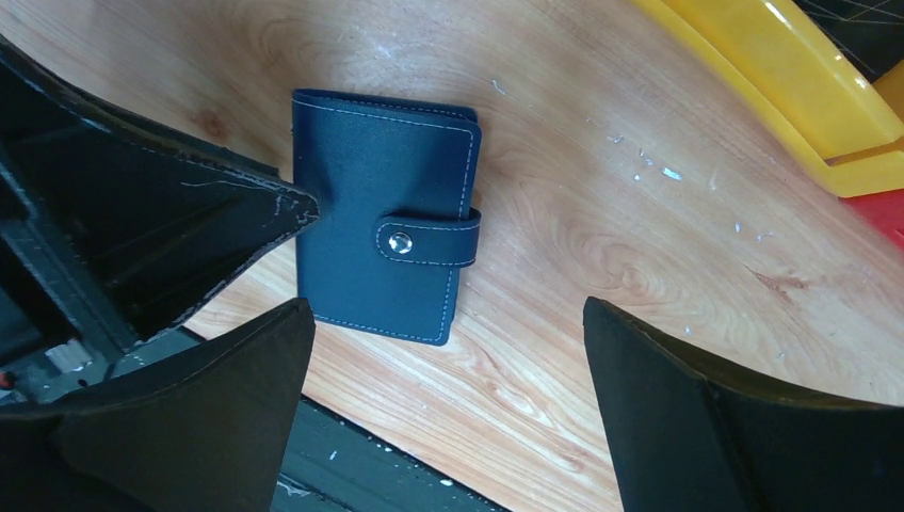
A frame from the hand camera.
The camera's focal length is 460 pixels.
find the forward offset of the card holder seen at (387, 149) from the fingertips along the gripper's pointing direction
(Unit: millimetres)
63 mm.
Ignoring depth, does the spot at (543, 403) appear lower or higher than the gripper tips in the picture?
Lower.
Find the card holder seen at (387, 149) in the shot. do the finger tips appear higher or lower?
Lower.
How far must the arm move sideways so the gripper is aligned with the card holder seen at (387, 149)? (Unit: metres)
0.018 m left.
